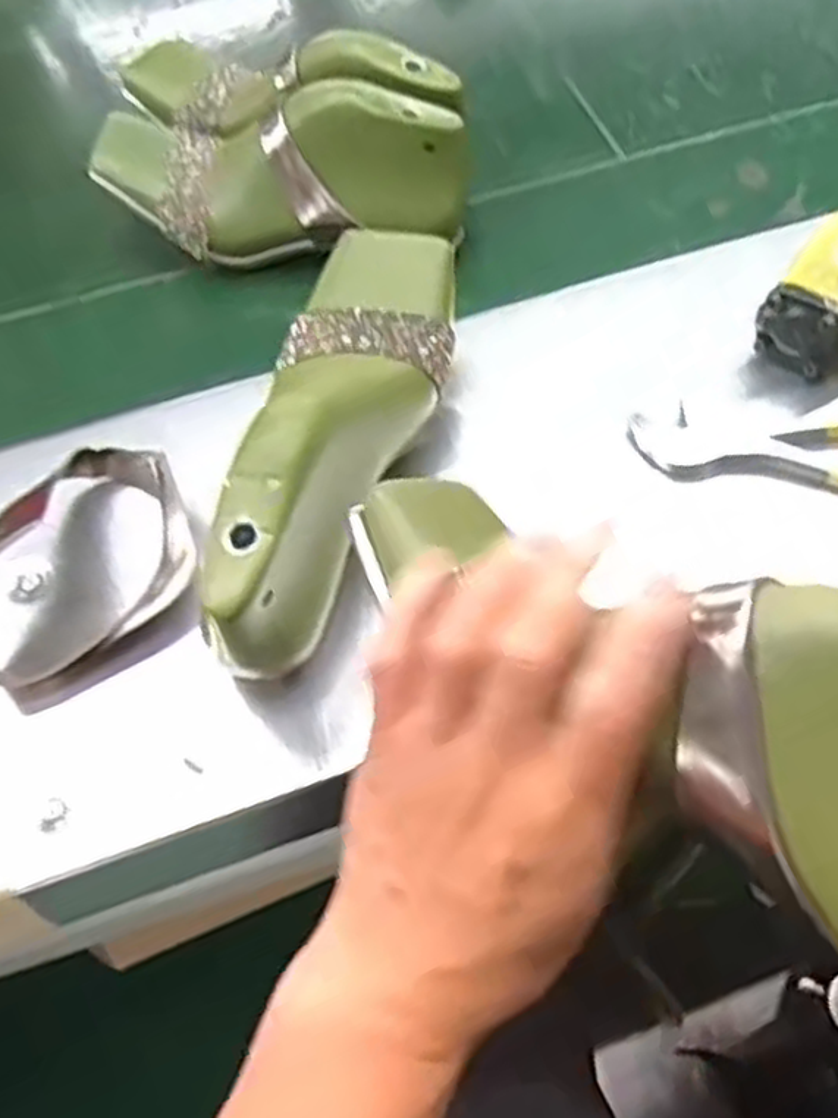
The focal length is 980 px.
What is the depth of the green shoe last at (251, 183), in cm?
63.1
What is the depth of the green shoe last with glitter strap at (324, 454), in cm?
46.1
